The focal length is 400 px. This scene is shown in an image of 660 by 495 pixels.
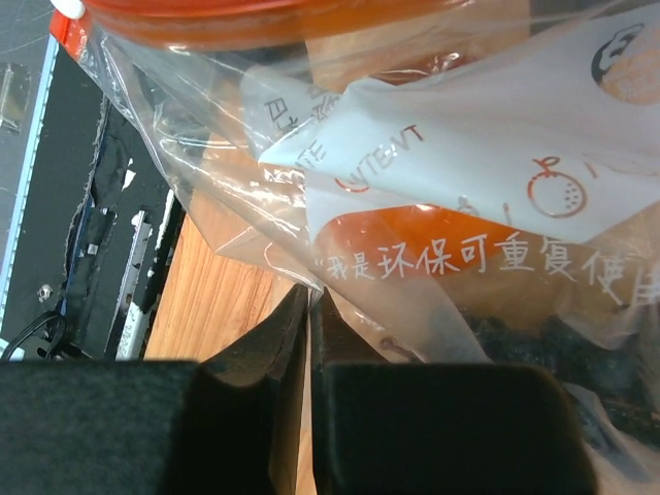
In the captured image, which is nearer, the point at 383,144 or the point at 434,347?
the point at 383,144

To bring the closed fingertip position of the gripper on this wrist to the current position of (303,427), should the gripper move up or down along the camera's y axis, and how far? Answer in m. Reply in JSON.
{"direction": "down", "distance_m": 0.083}

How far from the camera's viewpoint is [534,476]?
2.8cm

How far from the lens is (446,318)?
0.093 meters

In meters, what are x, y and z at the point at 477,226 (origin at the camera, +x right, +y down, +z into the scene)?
(0.031, -0.004, 0.082)

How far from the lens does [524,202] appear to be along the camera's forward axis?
0.065 m

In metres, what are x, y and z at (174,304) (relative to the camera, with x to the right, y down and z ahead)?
(-0.095, 0.037, 0.249)

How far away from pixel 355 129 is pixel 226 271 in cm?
17.6

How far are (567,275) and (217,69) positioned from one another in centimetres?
8.9

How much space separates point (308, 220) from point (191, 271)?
0.552ft

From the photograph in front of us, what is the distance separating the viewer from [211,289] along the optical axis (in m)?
0.239

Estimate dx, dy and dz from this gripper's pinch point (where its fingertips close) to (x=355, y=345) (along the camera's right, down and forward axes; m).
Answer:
(0.013, 0.003, -0.059)

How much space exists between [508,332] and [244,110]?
0.270 ft

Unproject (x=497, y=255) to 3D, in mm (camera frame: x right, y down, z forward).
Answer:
(36, 2, 84)

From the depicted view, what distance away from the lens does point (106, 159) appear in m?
0.258

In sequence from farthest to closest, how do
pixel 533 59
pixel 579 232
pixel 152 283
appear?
pixel 152 283 → pixel 533 59 → pixel 579 232

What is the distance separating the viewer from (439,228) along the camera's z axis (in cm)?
8.5

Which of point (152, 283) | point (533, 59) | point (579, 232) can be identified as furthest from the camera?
point (152, 283)

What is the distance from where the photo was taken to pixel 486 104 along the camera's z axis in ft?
0.265

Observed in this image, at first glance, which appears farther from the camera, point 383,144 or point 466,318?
point 466,318

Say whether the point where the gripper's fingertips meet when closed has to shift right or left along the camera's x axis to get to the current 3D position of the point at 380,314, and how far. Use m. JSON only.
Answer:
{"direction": "right", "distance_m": 0.019}

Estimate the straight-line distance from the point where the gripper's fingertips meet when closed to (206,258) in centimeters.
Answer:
11.2

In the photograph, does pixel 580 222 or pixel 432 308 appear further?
pixel 432 308

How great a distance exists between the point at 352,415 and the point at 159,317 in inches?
9.85

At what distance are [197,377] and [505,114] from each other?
0.248 ft

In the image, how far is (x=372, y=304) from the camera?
97 millimetres

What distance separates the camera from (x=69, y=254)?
0.894 ft
